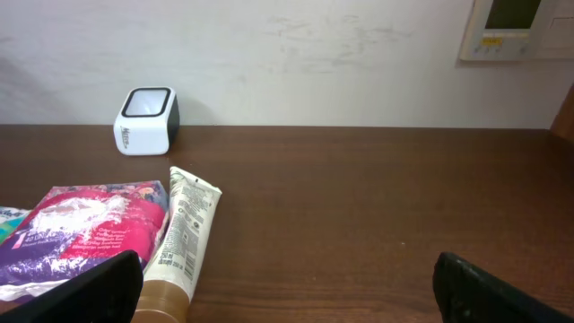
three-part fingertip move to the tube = 0.09 meters to the left, 0.11 meters down, 0.11 meters forward
